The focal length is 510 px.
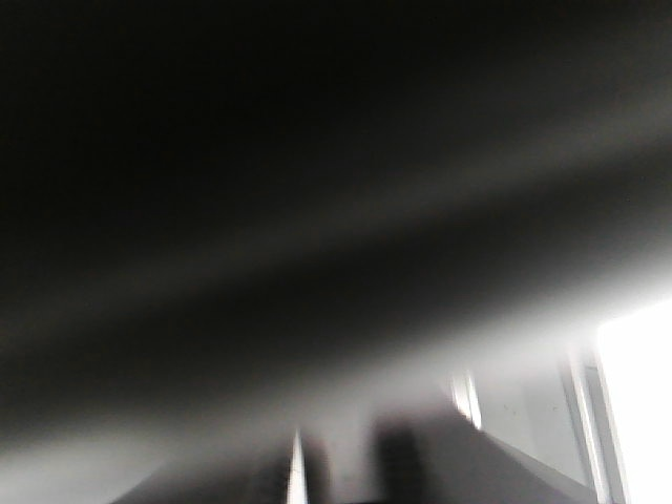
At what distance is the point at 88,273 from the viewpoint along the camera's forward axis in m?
0.043

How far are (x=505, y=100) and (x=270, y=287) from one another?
0.027 metres

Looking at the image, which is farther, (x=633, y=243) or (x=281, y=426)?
(x=281, y=426)

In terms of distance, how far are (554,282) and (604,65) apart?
3.2cm

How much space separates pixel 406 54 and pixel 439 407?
0.064m

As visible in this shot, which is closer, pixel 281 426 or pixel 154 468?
pixel 154 468

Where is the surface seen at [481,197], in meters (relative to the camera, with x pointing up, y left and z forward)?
(0.004, -0.014, 0.050)

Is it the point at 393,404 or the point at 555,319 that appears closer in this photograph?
the point at 555,319

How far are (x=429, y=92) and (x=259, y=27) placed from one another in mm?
14

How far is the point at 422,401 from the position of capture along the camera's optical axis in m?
0.090

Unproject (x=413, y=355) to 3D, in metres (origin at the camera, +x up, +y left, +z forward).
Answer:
(-0.014, -0.009, 0.063)

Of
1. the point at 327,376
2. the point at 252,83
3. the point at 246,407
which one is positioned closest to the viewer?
the point at 252,83

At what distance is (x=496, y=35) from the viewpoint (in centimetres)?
3.8

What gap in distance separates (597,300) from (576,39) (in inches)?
1.83

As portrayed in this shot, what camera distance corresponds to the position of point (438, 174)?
46mm

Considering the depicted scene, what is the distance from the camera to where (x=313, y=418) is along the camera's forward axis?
0.091 meters

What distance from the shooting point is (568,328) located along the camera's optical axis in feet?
0.262

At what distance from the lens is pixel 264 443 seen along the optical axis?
75mm

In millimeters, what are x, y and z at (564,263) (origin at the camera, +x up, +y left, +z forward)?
(-3, -28, 63)

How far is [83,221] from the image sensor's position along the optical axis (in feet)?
0.132

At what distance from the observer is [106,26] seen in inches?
1.87

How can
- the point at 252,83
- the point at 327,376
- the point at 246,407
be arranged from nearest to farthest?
1. the point at 252,83
2. the point at 327,376
3. the point at 246,407
